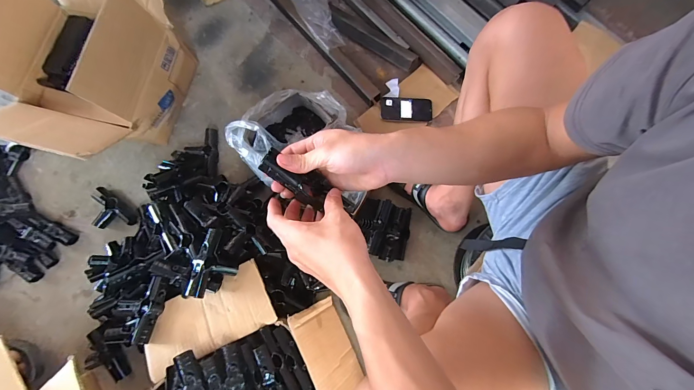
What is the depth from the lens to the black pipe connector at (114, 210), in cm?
77.2
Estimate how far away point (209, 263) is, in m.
0.56
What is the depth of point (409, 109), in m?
0.81
